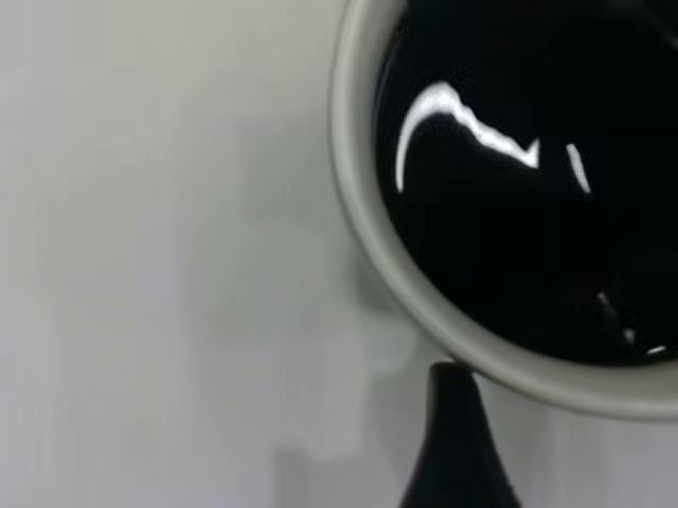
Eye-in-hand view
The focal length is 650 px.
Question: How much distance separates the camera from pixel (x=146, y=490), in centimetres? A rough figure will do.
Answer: approximately 21 cm

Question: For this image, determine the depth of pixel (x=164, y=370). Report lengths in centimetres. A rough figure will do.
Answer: approximately 21 cm

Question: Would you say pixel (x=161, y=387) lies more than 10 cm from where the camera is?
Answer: yes

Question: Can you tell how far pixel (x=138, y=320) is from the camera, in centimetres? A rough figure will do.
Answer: approximately 21 cm

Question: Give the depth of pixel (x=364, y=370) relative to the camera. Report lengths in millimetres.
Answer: approximately 197 mm

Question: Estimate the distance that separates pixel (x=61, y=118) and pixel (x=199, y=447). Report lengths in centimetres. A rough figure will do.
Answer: approximately 12 cm

